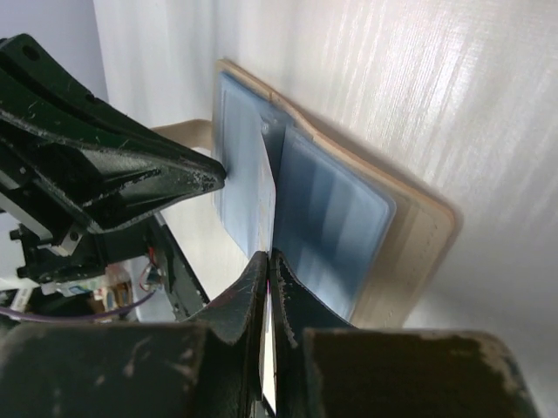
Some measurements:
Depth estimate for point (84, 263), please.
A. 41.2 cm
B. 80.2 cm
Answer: A.
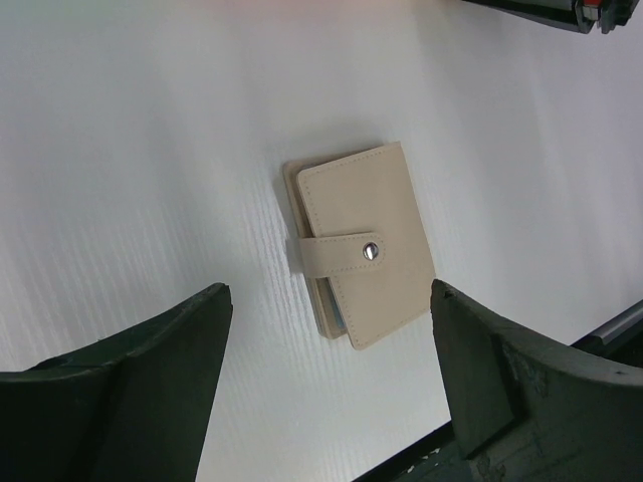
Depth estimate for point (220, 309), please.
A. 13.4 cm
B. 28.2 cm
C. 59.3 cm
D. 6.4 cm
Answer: A.
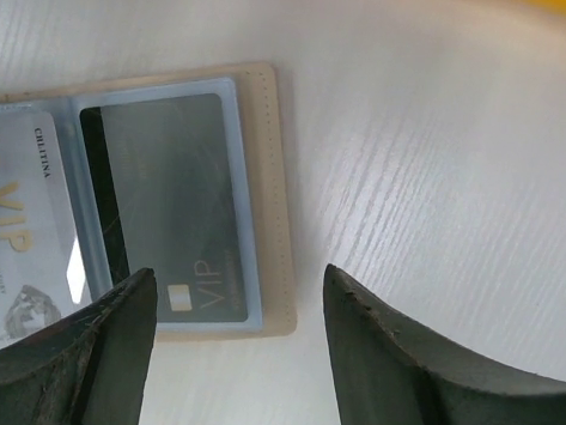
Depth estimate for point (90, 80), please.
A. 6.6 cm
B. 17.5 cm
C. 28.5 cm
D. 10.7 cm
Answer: B.
